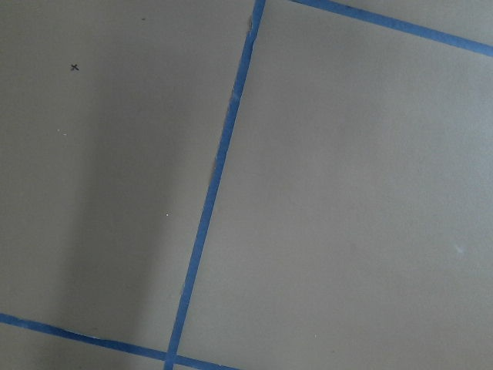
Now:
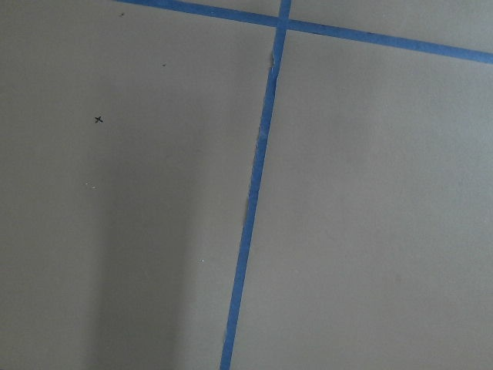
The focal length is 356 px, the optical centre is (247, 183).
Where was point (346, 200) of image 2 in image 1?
[310, 168]
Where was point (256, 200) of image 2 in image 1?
[224, 160]
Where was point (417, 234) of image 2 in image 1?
[375, 207]
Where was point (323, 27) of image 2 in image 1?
out of view
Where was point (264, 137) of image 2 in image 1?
[236, 100]
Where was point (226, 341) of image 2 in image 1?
[184, 293]
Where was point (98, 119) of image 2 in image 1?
[74, 67]
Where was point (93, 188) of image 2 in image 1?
[65, 135]
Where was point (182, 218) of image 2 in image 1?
[151, 172]
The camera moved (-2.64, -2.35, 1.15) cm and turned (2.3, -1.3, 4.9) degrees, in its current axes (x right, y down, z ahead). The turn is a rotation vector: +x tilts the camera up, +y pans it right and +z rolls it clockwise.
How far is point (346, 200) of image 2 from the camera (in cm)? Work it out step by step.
In image 1: (310, 168)
Lens distortion: small
With the camera's turn undone = (310, 168) rotated by (-2.3, 1.3, -4.9) degrees = (317, 177)
Parallax in x = 317 - 346 = -29 px
Pixels from centre = 317 - 247 = 70 px
Depth = (focal length × move right - pixels from centre × move ahead) / parallax = (356 × (-2.64) - 70 × 1.15) / (-29) = (-939.84 - 80.5) / (-29) = -1020.34 / (-29) = 35.2 cm
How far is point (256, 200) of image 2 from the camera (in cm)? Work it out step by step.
In image 1: (224, 160)
Lens distortion: small
With the camera's turn undone = (224, 160) rotated by (-2.3, 1.3, -4.9) degrees = (231, 176)
Parallax in x = 231 - 256 = -25 px
Pixels from centre = 231 - 247 = -16 px
Depth = (focal length × move right - pixels from centre × move ahead) / parallax = (356 × (-2.64) - (-16) × 1.15) / (-25) = (-939.84 - (-18.4)) / (-25) = -921.44 / (-25) = 36.9 cm
